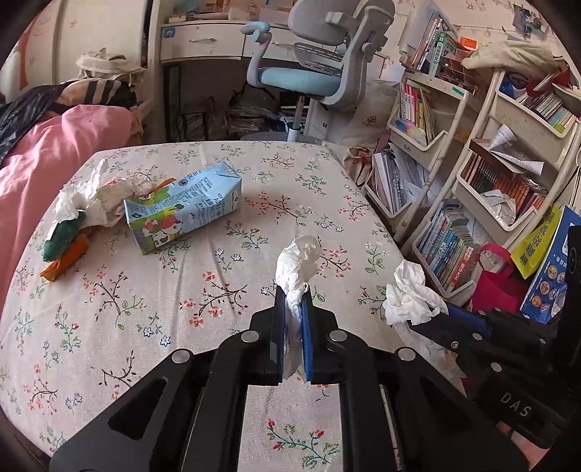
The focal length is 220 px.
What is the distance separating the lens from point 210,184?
0.728 ft

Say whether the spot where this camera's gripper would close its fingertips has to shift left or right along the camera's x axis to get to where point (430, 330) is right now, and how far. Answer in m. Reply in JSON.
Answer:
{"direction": "right", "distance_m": 0.083}

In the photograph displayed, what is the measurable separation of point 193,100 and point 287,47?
83.4cm

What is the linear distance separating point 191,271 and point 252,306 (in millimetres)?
66

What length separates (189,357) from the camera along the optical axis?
0.07 metres

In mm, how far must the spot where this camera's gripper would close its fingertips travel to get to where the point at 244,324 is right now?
61

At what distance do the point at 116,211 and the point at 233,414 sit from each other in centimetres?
24.2

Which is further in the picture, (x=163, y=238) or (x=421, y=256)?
(x=421, y=256)

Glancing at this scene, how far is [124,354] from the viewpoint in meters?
0.12

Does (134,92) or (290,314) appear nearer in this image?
(290,314)

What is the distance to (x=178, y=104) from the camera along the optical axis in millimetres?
1170

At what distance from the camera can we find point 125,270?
174 millimetres

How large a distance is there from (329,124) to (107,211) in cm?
109.0

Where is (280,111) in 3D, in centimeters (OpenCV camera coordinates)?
(-5.9, -86.9, 138.9)

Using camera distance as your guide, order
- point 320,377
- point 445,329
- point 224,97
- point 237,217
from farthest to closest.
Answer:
point 224,97, point 237,217, point 445,329, point 320,377

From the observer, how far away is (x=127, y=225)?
0.21 meters

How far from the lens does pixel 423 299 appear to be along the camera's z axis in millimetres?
117

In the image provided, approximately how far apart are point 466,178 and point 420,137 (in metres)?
0.22

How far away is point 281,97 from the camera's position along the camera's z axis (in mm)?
1462

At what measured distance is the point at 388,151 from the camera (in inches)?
33.24

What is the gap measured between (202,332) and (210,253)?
82 mm

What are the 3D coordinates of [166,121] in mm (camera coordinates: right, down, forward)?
(-719, -671, 1042)

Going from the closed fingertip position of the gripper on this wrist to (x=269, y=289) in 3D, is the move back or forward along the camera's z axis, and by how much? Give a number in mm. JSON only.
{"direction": "forward", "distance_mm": 63}

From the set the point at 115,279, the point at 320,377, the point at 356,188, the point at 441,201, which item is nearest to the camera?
the point at 320,377

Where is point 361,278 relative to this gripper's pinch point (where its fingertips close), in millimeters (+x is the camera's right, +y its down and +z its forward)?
(73, 8, 84)

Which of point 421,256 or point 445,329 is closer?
point 445,329

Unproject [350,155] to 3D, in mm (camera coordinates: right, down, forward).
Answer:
(272, -352, 915)
